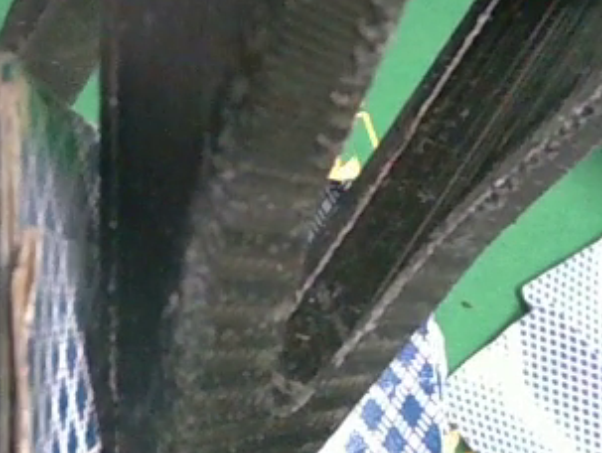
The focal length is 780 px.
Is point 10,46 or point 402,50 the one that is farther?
point 402,50

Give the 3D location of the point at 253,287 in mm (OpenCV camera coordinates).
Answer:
(-3, 4, 47)

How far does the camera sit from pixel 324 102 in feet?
0.130

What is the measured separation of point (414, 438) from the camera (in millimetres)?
80

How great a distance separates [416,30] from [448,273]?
277mm

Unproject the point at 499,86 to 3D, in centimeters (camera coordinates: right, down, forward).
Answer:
(1.6, -1.1, 6.4)

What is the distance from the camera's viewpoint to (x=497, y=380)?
0.297 metres

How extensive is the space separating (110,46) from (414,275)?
0.098 feet

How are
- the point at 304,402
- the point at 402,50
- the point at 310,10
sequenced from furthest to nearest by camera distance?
the point at 402,50, the point at 304,402, the point at 310,10

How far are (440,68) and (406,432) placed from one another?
3.6 cm

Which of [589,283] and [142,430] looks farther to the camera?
[589,283]

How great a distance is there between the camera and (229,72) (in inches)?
1.46

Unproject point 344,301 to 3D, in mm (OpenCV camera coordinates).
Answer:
(3, 6, 62)

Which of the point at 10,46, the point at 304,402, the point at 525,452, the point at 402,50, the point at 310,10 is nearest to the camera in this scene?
the point at 310,10

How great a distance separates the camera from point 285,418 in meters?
0.060

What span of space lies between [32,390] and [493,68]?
4.4cm

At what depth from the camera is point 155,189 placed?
4.4 centimetres

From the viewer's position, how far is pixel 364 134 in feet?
1.021

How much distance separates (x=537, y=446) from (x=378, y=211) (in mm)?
259

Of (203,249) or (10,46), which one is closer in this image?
(203,249)

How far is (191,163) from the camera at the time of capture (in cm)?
4.1

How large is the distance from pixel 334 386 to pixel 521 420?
10.04 inches

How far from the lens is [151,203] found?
0.045m
